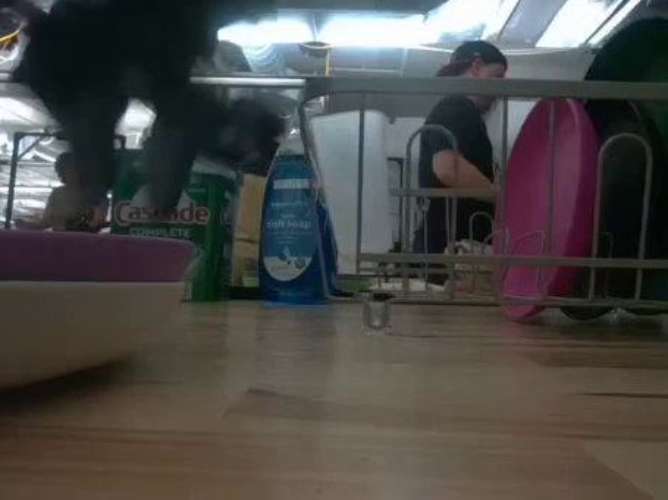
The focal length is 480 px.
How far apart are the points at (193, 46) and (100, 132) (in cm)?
7.8
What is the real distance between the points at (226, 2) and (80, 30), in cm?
6.7
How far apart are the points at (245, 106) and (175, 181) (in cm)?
8.6
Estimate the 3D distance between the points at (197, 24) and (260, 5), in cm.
3.5
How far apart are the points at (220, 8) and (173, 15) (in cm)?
2.8
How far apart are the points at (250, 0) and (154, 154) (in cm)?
9.3
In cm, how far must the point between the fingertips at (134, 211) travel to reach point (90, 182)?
2.2
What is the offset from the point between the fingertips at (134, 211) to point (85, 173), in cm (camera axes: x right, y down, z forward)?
-1.8, -1.6, -0.7
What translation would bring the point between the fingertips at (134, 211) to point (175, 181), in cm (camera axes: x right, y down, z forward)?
1.3, -1.6, 1.5
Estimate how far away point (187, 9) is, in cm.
23.8
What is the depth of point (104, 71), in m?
0.21
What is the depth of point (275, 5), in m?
0.25
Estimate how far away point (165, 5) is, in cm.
23.7
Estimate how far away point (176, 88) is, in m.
0.27
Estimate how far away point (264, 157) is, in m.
0.32
